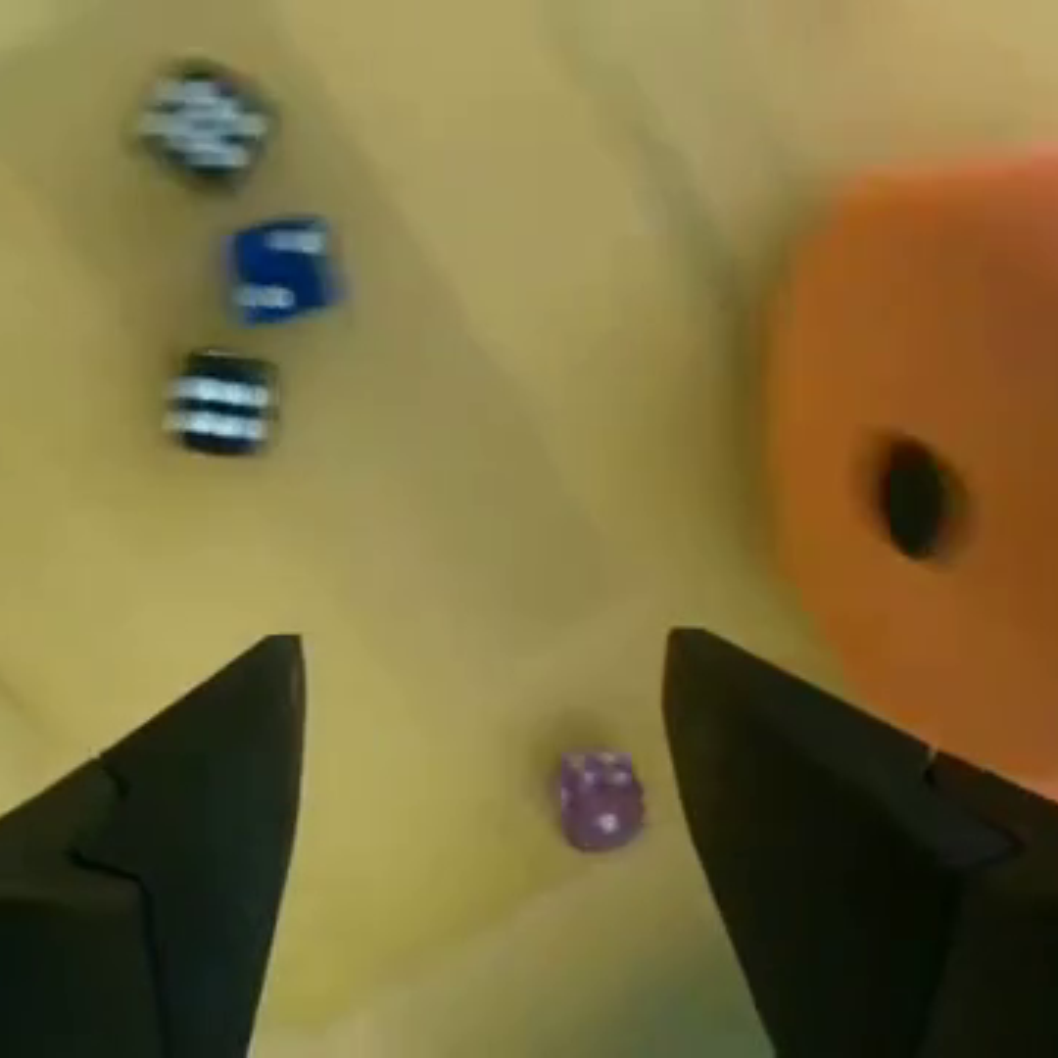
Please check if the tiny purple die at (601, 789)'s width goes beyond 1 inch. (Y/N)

N

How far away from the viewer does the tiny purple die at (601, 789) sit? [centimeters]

around 16.7 centimeters

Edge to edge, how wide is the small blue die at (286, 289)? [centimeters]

around 1.5 centimeters

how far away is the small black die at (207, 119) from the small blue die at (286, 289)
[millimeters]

around 24 millimeters

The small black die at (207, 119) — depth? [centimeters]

around 12.5 centimeters

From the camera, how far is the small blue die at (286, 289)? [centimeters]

around 13.7 centimeters

